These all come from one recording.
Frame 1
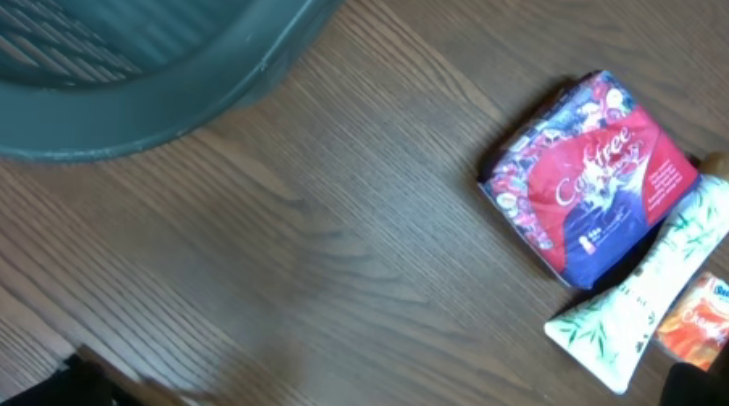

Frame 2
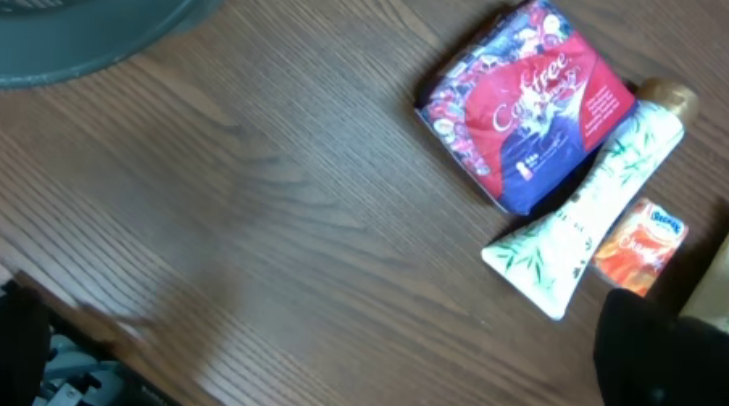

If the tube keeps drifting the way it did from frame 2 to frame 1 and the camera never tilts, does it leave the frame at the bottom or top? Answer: bottom
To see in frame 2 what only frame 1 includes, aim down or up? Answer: up
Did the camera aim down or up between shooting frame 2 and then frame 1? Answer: up
